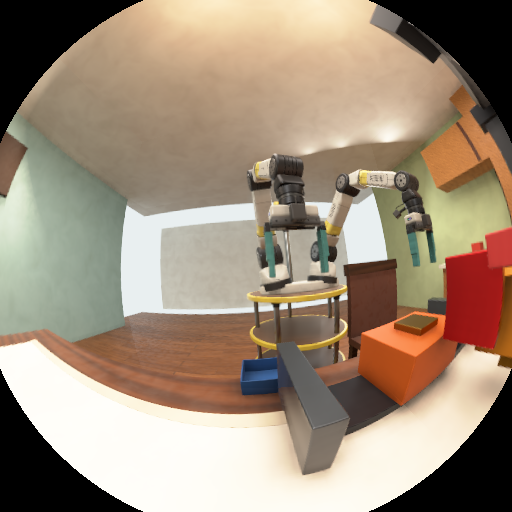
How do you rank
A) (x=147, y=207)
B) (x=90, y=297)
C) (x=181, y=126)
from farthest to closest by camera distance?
1. (x=147, y=207)
2. (x=90, y=297)
3. (x=181, y=126)

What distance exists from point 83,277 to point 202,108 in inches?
126.78

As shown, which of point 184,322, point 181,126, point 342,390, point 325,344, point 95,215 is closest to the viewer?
point 342,390

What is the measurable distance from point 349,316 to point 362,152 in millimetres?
2918

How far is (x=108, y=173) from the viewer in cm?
204.7

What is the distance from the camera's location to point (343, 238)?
230.66 inches

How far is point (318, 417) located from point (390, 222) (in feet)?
14.09

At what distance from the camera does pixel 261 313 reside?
14.341 ft

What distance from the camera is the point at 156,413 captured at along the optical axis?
140mm

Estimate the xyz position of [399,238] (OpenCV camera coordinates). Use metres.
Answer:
(3.133, -0.382, 2.730)

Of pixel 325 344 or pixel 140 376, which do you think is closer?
pixel 140 376

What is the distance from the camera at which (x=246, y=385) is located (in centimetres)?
23.5

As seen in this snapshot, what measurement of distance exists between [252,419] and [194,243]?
5.93 metres

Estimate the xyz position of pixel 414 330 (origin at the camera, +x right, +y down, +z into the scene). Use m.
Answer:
(0.224, 0.105, 0.146)

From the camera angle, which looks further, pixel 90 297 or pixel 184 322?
pixel 184 322

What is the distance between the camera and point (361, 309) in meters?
0.98

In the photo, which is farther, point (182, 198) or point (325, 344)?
point (182, 198)

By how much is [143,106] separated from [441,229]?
4.74m

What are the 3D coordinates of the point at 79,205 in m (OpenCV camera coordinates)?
(-3.076, -0.880, 1.672)

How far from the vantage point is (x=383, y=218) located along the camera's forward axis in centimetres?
318.9

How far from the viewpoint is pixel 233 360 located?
5.667ft

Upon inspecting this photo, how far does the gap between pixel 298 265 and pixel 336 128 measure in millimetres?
4469

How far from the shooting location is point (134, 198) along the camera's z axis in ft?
10.51
